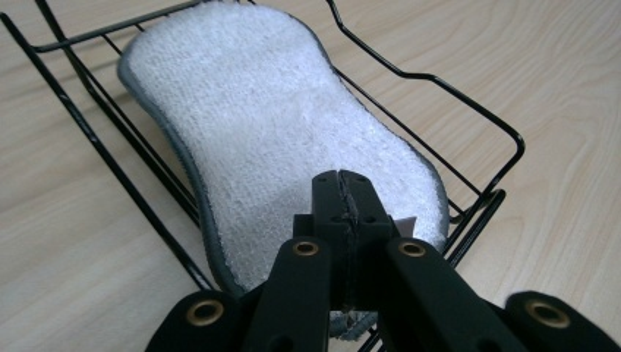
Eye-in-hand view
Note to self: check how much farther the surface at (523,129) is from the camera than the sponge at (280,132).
4.4 inches.
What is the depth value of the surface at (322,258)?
2.6 inches.
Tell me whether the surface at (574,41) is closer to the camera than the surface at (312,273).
Nope.
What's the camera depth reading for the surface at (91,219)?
5.8 inches.
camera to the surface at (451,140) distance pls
8.6 inches.
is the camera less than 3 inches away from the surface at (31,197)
Nope.
